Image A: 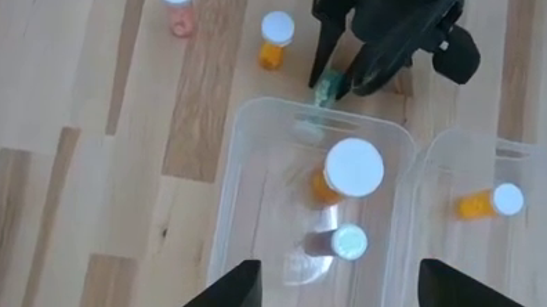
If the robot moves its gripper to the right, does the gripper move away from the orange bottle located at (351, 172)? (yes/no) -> No
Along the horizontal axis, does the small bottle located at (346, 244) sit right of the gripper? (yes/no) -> Yes
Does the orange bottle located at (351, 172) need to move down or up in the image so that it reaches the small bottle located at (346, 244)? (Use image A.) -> Down
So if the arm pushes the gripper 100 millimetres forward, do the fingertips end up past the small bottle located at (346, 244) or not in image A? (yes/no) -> No
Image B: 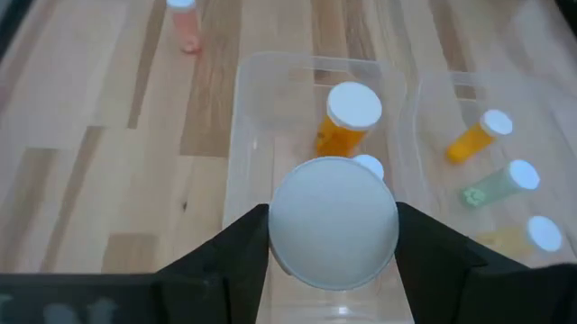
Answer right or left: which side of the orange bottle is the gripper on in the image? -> Left
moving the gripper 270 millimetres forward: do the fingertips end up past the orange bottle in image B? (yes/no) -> Yes
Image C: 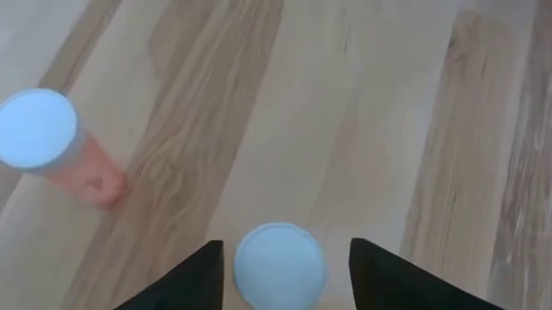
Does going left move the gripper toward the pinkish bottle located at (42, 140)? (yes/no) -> Yes
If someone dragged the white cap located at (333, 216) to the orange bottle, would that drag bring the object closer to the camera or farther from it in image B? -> Farther
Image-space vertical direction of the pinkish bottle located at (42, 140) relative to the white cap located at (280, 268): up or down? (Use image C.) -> Up
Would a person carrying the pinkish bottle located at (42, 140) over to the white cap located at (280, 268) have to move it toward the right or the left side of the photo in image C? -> Right
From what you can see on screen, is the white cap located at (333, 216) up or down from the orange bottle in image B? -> Down
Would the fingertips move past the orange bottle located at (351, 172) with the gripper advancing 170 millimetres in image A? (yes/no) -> No
